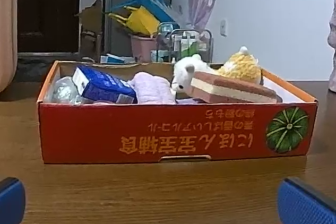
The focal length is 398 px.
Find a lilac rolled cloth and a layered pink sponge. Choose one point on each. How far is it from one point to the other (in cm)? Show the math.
Lilac rolled cloth: at (149, 86), depth ≈ 50.5 cm
Layered pink sponge: at (232, 89), depth ≈ 48.9 cm
Gap across the image ≈ 10.4 cm
Depth gap = 50.5 - 48.9 = 1.6 cm
Total distance = sqrt(gap across the image^2 + depth gap^2) = sqrt(10.4^2 + 1.6^2) = 10.5 cm
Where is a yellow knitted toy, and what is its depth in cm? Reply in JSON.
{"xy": [241, 64], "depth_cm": 59.5}
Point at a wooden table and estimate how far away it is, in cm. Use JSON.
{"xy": [155, 197], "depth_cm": 37.3}
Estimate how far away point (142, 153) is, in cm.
43.7
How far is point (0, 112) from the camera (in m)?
0.575
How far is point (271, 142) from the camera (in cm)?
45.8
